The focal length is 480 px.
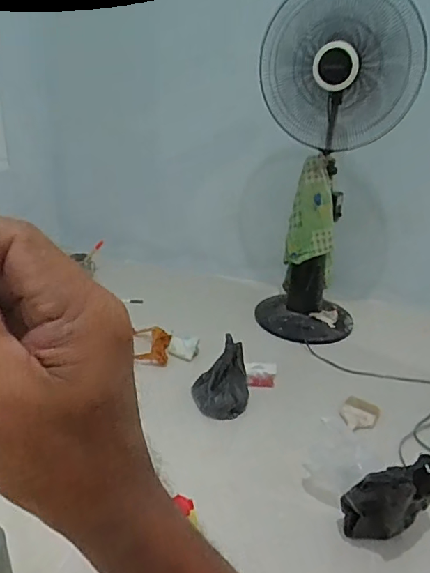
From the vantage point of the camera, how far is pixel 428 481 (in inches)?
41.23

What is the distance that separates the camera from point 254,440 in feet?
4.358

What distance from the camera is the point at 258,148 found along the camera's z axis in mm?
1945

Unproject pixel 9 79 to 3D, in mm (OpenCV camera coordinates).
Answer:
(-801, -809, 1920)

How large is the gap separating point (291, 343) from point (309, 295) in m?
0.193

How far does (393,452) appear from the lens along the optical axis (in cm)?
130.1

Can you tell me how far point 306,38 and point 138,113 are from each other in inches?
34.53

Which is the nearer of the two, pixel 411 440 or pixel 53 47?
pixel 411 440

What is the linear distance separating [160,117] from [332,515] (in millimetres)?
1643

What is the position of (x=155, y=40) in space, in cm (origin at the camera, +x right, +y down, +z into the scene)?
(-23.3, -96.1, 190.3)

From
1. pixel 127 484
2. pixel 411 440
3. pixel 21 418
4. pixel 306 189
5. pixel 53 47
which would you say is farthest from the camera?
pixel 53 47

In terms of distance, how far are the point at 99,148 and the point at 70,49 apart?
0.388 m

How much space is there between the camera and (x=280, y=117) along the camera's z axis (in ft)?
5.252

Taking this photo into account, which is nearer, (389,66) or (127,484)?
(127,484)

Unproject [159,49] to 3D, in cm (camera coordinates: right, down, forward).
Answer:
(-21.9, -93.4, 192.0)

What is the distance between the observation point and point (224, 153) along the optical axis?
2033 mm

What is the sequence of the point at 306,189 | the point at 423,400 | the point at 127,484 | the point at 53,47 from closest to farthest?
the point at 127,484
the point at 423,400
the point at 306,189
the point at 53,47

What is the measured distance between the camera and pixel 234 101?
1918 millimetres

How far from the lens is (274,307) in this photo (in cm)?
194.9

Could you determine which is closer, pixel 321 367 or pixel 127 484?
pixel 127 484

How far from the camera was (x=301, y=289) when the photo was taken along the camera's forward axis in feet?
6.015

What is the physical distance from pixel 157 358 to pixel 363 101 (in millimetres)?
1093

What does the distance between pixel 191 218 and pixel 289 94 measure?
0.794 meters
